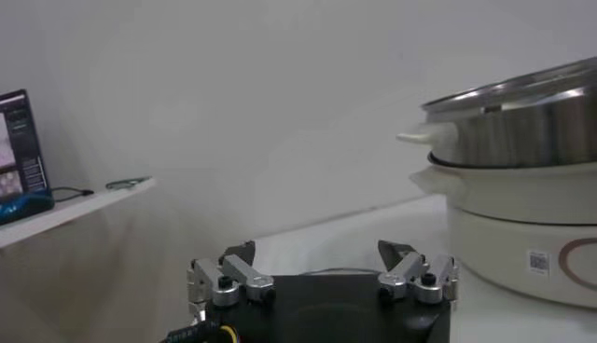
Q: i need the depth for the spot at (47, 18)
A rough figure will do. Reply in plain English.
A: That's 682 millimeters.
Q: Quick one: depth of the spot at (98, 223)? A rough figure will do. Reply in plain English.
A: I'd say 766 millimeters.
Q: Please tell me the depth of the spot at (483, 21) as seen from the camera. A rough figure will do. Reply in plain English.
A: Roughly 636 millimeters.
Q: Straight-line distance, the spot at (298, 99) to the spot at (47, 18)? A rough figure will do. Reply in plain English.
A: I'd say 594 millimeters.
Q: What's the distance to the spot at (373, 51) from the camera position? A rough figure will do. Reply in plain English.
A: Roughly 659 millimeters from the viewpoint.
